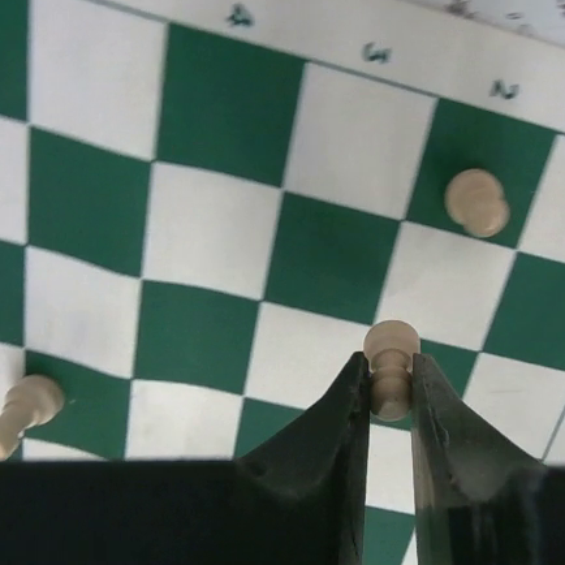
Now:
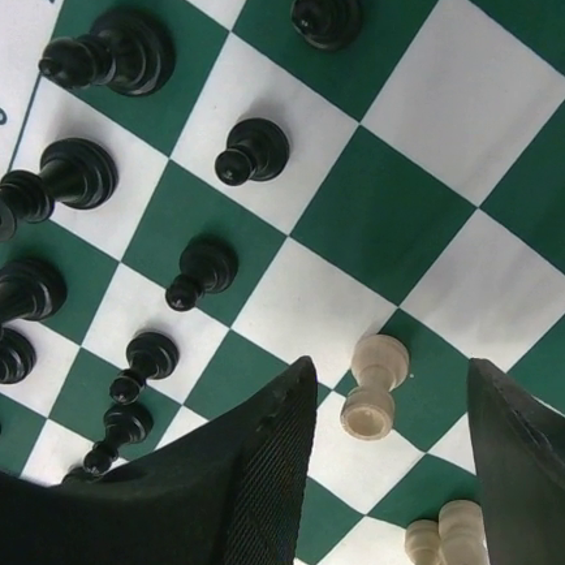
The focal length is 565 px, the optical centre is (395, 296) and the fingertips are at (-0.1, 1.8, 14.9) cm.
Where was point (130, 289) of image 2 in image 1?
out of view
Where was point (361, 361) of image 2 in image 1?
[7, 403]
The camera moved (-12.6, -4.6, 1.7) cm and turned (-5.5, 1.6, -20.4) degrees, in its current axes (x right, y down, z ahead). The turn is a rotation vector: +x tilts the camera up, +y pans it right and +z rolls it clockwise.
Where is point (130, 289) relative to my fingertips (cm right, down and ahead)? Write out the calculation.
In image 1: out of view, so can't triangulate
Depth by eye ≈ 16.8 cm
Right of the camera = (x − centre x) × depth / focal length = (130 − 395) × 16.8 / 565 = -7.9 cm
Down from the camera = (y − centre y) × depth / focal length = (289 − 296) × 16.8 / 565 = -0.2 cm
From the fingertips = (right, down, depth) − fingertips = (-7.9, -0.2, 16.8) − (-0.1, 1.8, 14.9) = (-7.8, -2.0, 1.9) cm
Would the fingertips close on that exact spot? no
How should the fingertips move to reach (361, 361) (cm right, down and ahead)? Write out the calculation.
In image 1: (7, 403)
Lens distortion: small
Corrected for the turn = (7, 403) rotated by (5.5, -1.6, 20.4) degrees = (-19, 204)
Parallax in x = -19 − 361 = -380 px
Pixels from centre = -19 − 395 = -414 px
Depth = (focal length × move right − pixels from centre × move ahead) / parallax = (565 × (-12.6) − (-414) × 1.7) / (-380) = (-7119 − (-703.8)) / (-380) = -6415.2 / (-380) = 16.9 cm
Right of the camera = (x − centre x) × depth / focal length = (361 − 395) × 16.9 / 565 = -1.0 cm
Down from the camera = (y − centre y) × depth / focal length = (361 − 296) × 16.9 / 565 = 1.9 cm
From the fingertips = (right, down, depth) − fingertips = (-1.0, 1.9, 16.9) − (-0.1, 1.8, 14.9) = (-0.9, 0.1, 2.0) cm
Would the fingertips close on that exact spot? maybe
